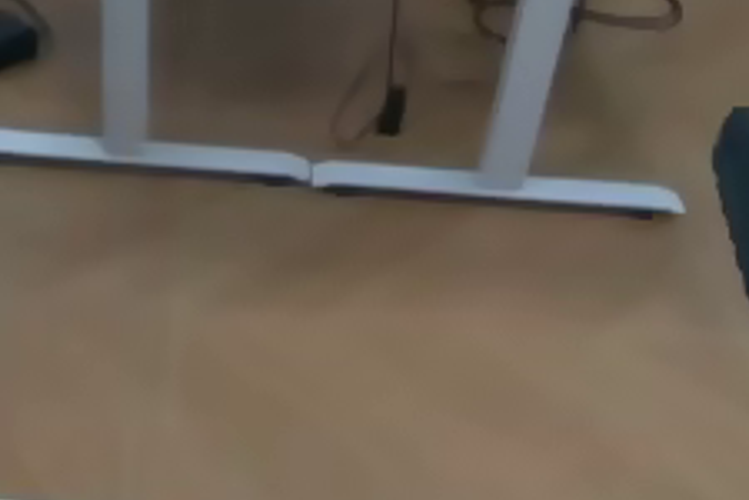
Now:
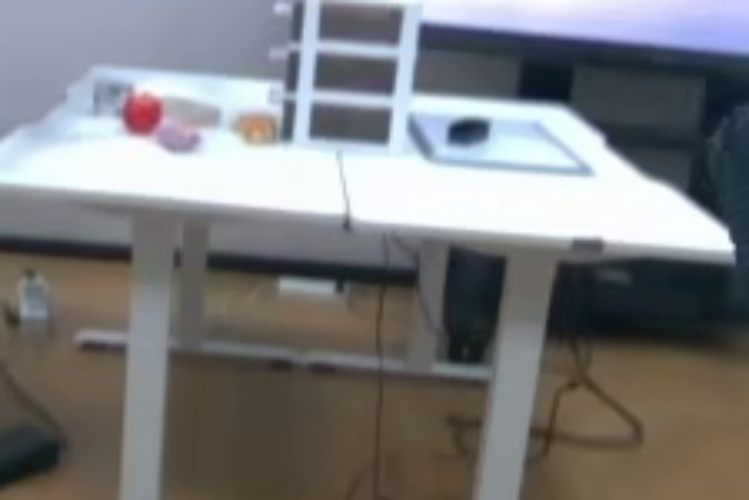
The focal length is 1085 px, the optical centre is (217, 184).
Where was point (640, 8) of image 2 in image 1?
out of view
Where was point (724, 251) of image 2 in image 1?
out of view
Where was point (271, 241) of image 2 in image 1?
out of view
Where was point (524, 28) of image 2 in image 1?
out of view
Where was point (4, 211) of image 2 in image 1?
out of view
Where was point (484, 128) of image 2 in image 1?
out of view
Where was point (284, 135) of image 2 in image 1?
out of view
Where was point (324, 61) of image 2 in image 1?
out of view
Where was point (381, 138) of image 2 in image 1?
out of view
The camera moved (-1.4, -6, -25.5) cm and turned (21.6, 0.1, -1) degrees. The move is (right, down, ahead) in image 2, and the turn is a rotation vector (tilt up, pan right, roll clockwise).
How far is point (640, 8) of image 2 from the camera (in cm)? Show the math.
Match in image 1: out of view, so can't triangulate
Estimated depth ≈ 282.4 cm
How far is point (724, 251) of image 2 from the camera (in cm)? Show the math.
Match in image 1: out of view, so can't triangulate
Estimated depth ≈ 159.8 cm
